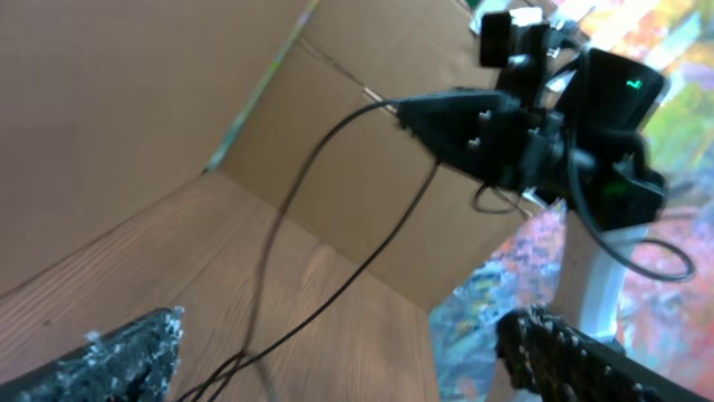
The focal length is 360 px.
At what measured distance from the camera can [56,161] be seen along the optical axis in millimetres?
410

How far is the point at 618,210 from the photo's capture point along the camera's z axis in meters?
0.325

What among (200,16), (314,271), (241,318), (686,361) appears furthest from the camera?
(686,361)

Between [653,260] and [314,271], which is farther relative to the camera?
[653,260]

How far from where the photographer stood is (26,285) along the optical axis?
1.660 ft

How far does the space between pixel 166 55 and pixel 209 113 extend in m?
0.272

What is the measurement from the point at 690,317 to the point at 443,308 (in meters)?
0.780

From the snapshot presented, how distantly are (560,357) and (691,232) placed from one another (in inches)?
52.52

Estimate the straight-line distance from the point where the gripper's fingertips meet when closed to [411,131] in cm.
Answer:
19.2

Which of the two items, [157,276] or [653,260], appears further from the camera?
[653,260]

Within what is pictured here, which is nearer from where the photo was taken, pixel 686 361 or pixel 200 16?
pixel 200 16

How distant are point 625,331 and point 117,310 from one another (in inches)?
56.02

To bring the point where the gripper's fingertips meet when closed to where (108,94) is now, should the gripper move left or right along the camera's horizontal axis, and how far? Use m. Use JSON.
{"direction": "left", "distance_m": 0.289}

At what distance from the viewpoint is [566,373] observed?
0.080 meters

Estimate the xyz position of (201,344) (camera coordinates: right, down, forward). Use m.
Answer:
(-0.262, 0.238, 0.602)

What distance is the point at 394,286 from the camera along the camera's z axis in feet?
3.812

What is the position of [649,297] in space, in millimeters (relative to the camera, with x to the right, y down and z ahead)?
(917, 302, 1128)

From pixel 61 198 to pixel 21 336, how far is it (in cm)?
18.2

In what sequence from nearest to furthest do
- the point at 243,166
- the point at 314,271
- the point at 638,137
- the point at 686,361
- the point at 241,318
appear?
1. the point at 638,137
2. the point at 241,318
3. the point at 314,271
4. the point at 243,166
5. the point at 686,361

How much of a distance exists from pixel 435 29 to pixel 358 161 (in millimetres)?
388

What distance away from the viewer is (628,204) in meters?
0.321

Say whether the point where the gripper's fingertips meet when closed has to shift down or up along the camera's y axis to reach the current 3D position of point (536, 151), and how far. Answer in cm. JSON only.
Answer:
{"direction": "up", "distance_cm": 7.0}

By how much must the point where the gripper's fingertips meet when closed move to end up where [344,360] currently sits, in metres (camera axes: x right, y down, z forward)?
(-0.029, 0.308, 0.685)

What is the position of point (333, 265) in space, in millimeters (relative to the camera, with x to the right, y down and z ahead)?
(-73, 184, 1050)

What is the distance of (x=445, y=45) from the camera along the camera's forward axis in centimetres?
90.1

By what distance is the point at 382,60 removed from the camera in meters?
0.925

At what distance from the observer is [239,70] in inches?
28.83
